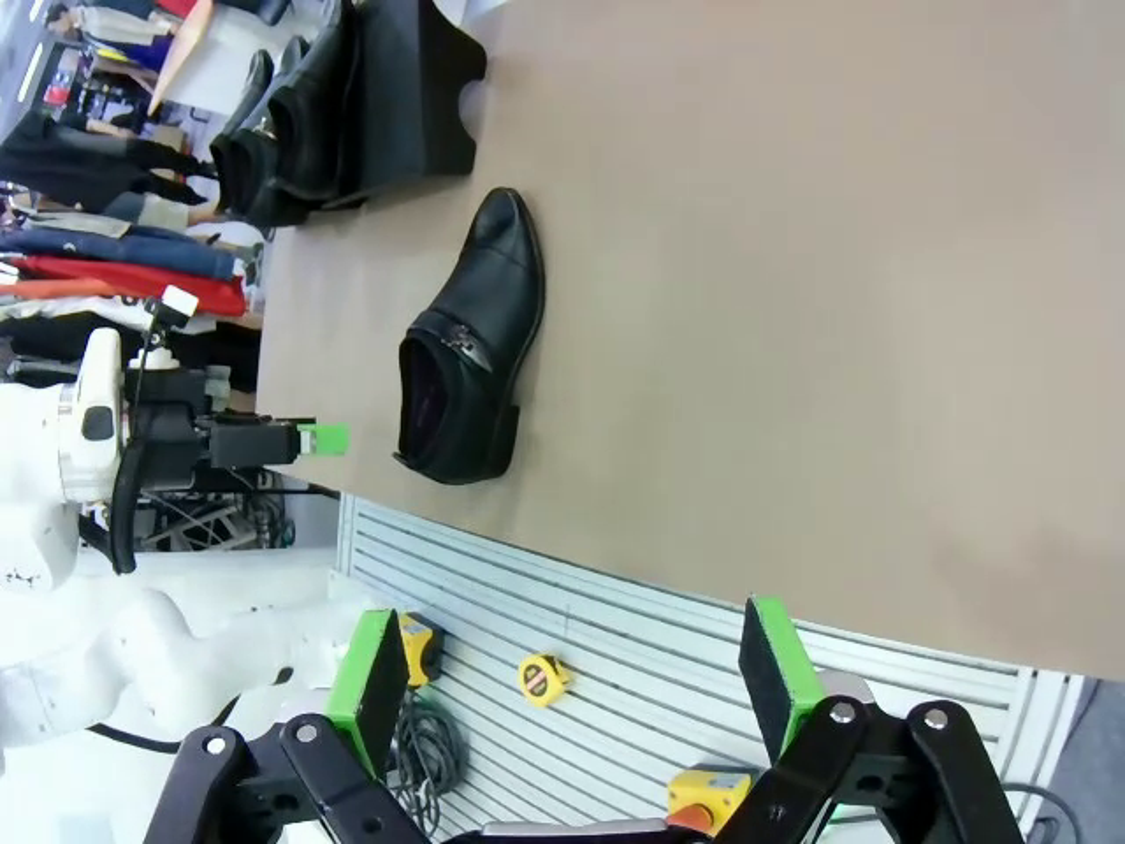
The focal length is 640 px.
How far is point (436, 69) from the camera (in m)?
0.58
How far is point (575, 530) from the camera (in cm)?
52.8
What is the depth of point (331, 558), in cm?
209.8
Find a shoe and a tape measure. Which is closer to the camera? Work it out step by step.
Shoe: at (463, 352), depth ≈ 52.6 cm
Tape measure: at (545, 677), depth ≈ 70.4 cm
Comparison: 52.6 < 70.4
Closer: shoe
